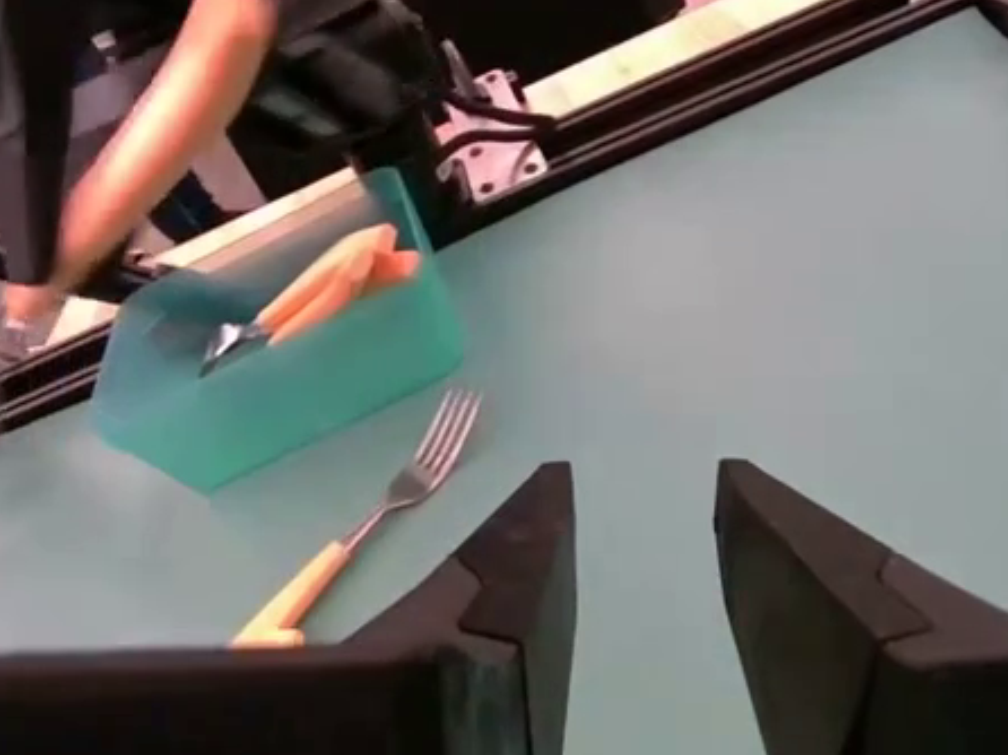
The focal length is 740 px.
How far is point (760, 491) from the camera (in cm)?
9.2
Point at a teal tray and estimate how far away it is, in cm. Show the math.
Position in the image: (209, 426)
Endpoints: (97, 430), (432, 262)
Apparent span = √((432 - 97)² + (430 - 262)²) = 375 px
True span ≈ 18.9 cm
Distance from the camera = focal length × true span / apparent span = 740 × 18.9 / 375 = 37.3 cm
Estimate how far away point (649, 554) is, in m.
0.278
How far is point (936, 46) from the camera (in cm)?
44.0
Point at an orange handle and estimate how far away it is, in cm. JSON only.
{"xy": [303, 595], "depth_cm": 30.7}
